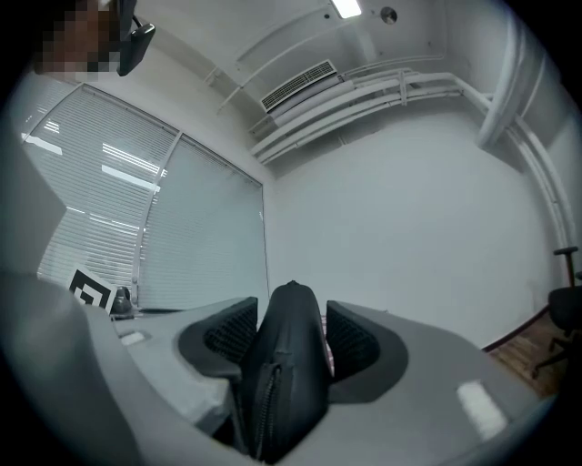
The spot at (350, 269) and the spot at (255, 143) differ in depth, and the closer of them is the spot at (350, 269).
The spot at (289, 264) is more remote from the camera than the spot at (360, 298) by 0.4 m.
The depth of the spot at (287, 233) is 1.6 m.
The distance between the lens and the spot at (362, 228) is 1.2 m.
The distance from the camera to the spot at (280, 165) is 2.0 m.
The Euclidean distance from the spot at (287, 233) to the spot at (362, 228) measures 0.8 m.
